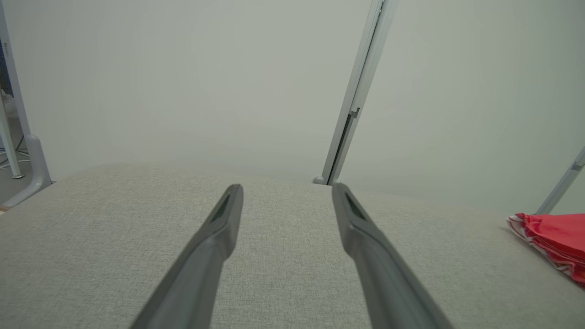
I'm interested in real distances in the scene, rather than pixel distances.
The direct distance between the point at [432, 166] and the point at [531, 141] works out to 38.8 cm.
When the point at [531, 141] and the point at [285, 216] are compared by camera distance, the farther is the point at [531, 141].
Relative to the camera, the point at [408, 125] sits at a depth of 73.4 cm.
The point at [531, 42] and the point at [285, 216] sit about 93.5 cm from each other.
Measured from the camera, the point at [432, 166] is 80.9 cm away.
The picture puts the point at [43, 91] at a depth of 60.0 cm.
